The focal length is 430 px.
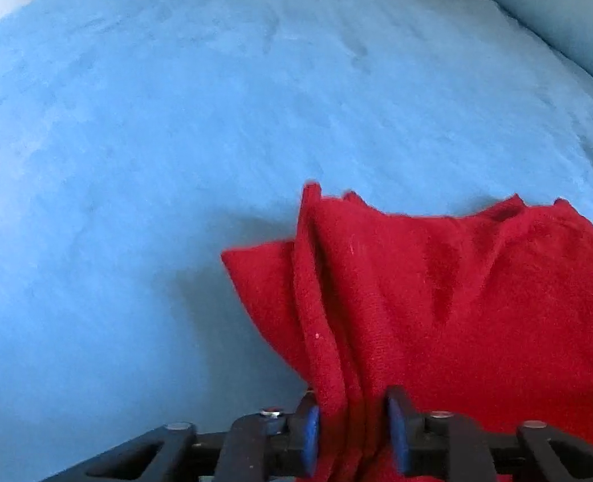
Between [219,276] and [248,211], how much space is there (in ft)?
0.172

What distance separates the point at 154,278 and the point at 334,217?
10.0 centimetres

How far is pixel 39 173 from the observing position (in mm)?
274

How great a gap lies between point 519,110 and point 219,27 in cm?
39.6

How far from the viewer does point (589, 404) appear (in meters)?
0.141

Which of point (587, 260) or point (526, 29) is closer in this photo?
point (587, 260)

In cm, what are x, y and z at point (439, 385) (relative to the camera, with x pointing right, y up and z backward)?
(5.6, -5.7, -15.3)

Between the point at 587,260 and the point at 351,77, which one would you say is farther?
the point at 351,77

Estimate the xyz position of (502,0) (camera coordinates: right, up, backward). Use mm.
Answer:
(519, 679, -919)

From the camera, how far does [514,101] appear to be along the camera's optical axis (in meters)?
0.450

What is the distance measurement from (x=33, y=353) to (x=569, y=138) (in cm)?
52.6

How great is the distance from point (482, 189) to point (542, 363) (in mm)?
178

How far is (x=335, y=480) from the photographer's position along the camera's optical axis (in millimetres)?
128

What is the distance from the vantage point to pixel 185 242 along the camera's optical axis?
0.775 ft

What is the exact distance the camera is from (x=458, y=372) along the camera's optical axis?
0.156 m

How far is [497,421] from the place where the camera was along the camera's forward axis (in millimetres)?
142

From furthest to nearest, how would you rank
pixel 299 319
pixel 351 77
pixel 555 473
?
pixel 351 77, pixel 299 319, pixel 555 473

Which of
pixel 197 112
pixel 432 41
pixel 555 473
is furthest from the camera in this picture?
pixel 432 41

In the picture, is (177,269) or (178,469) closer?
(178,469)

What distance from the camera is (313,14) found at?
603mm

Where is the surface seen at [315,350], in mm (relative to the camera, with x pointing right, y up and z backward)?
(7, -40, -150)

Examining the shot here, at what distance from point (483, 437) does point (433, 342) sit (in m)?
0.082

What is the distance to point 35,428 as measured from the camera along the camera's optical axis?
0.497 feet
